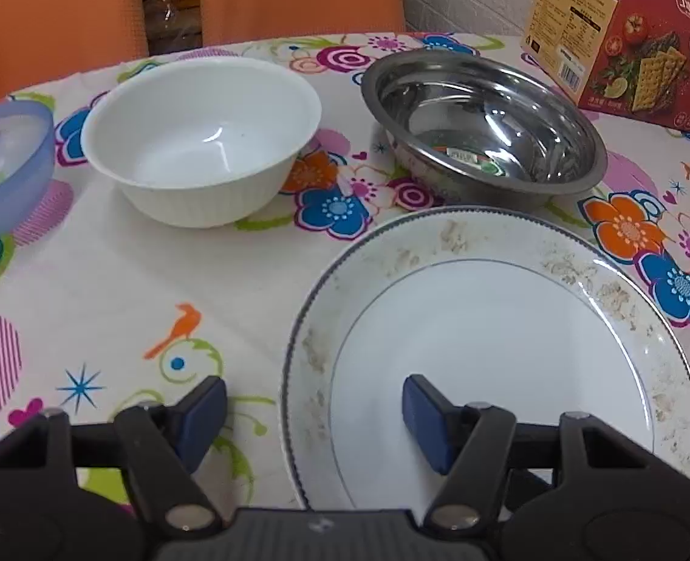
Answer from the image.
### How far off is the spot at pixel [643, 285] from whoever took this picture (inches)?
It's roughly 8.8 in from the lens.

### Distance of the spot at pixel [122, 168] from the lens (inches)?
Somewhere near 8.1 in.

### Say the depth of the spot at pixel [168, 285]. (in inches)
It's about 7.5 in away.

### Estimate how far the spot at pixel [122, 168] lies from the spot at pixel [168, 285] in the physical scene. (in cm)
About 7.0 cm.

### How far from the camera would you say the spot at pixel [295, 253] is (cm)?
Its depth is about 21.0 cm.

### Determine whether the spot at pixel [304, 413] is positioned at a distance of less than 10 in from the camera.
Yes.

